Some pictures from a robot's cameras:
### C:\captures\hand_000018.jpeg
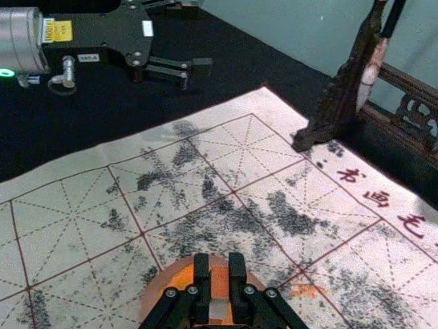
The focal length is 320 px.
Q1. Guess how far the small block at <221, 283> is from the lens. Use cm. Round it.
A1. 16

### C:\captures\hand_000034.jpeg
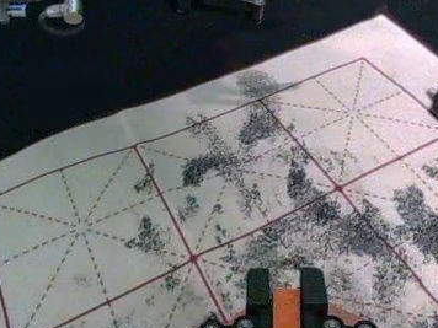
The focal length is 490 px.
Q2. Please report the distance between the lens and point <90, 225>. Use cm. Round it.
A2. 30

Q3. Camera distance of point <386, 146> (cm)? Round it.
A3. 32

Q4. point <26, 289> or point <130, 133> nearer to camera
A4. point <26, 289>

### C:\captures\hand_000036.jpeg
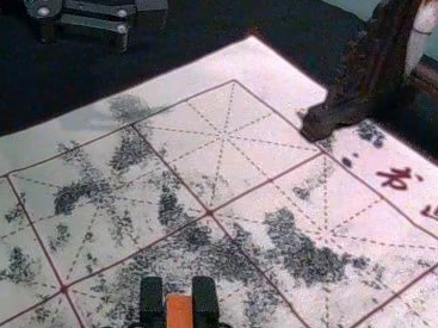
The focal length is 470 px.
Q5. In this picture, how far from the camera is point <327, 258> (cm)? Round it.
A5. 28

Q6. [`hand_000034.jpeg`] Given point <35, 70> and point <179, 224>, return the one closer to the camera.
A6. point <179, 224>

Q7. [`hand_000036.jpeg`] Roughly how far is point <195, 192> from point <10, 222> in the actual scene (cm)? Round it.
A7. 12

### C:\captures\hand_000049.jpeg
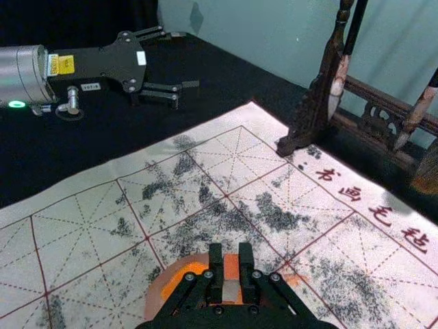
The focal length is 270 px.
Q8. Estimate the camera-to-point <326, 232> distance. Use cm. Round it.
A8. 27

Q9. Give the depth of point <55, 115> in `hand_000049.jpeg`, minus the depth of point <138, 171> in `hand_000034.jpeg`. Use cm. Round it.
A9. 13

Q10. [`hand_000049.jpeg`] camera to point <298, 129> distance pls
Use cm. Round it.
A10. 34

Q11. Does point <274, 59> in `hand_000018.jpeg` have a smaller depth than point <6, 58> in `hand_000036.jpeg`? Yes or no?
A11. No

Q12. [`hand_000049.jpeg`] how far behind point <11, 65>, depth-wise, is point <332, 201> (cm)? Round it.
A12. 5

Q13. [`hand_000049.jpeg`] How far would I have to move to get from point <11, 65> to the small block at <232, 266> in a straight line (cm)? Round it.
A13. 26

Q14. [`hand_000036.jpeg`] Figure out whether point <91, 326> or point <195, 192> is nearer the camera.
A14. point <91, 326>

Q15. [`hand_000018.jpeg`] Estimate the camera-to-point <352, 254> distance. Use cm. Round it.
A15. 27

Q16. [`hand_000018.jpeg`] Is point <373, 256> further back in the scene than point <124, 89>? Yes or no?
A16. No

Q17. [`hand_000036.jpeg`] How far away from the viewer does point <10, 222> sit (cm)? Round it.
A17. 28

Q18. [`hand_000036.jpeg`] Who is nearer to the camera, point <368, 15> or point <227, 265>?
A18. point <227, 265>

